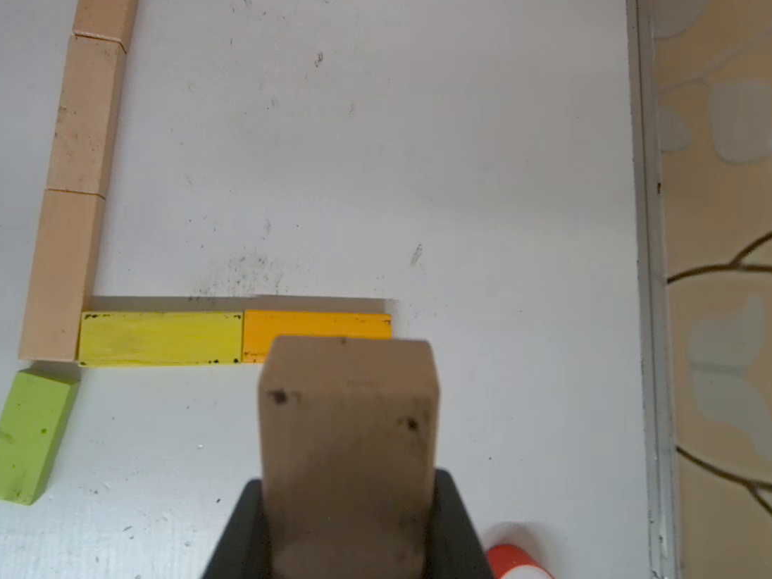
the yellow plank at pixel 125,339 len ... 9.2 cm
